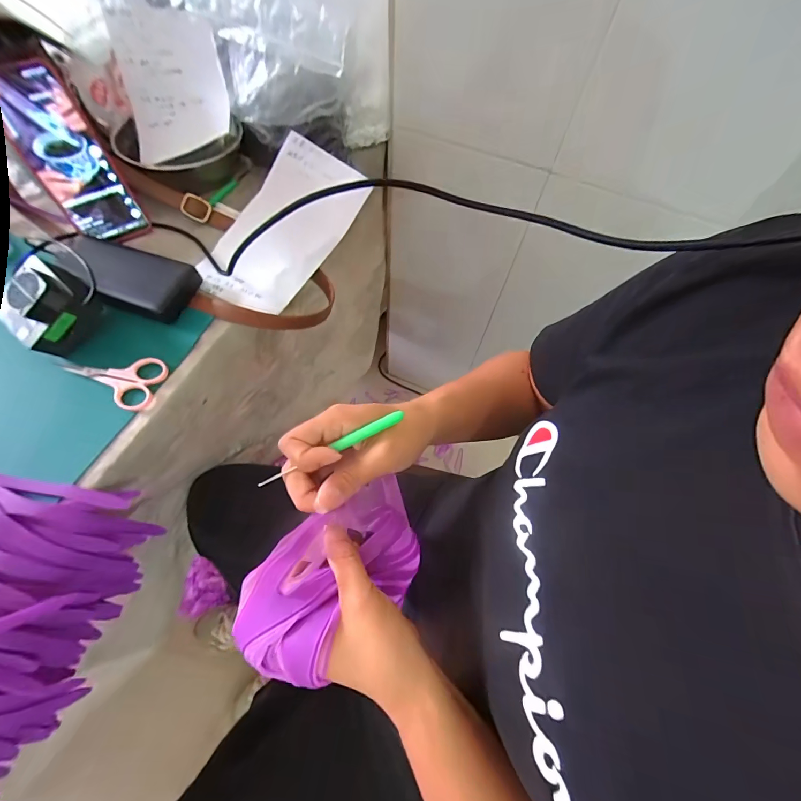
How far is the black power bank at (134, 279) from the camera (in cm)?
39.3
